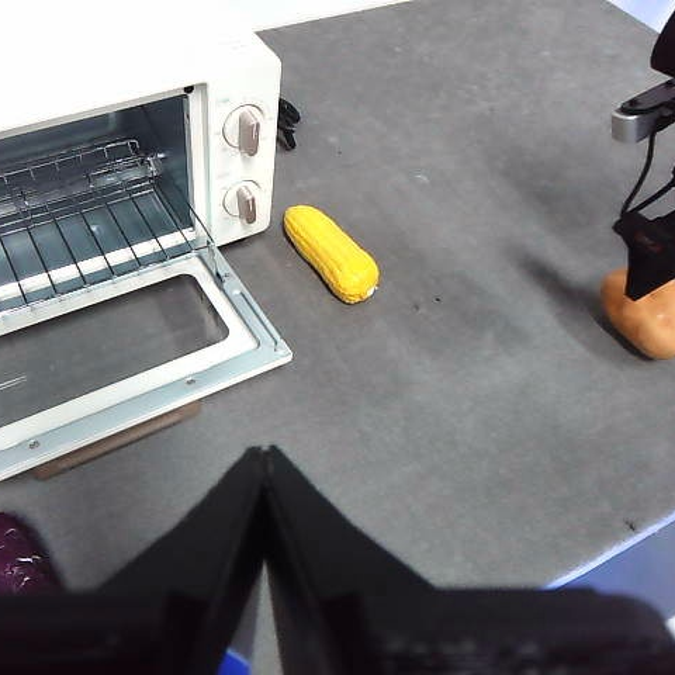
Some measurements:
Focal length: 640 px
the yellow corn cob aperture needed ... 4 cm.
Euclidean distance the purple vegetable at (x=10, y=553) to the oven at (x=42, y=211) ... 33 cm.
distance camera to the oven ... 62 cm.
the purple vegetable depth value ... 42 cm.
